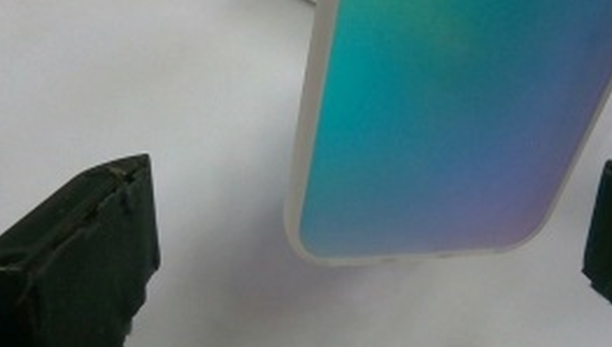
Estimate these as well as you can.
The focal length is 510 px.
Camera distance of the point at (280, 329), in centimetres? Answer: 21.6 cm
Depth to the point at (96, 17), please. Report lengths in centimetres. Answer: 34.9 cm
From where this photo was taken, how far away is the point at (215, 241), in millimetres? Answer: 242 mm
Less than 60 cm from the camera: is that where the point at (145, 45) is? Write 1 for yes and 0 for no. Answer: 1
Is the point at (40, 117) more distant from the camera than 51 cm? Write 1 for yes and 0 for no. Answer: 0
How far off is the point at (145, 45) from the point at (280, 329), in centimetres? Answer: 21.1 cm
